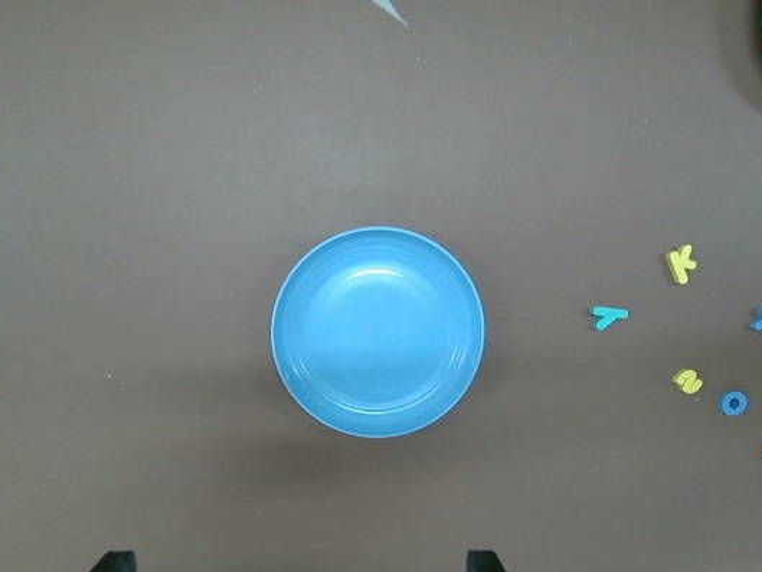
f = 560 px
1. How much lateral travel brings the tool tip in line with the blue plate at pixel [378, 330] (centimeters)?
4.7 centimeters to the right
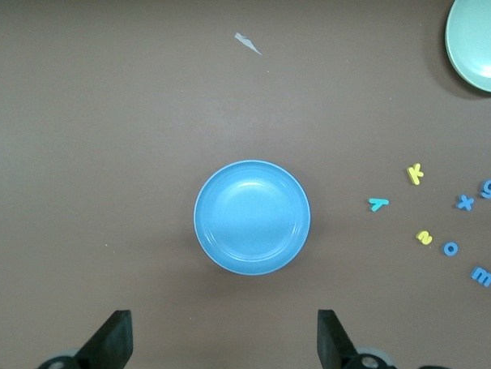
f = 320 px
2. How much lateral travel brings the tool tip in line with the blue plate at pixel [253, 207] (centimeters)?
2.3 centimeters to the right
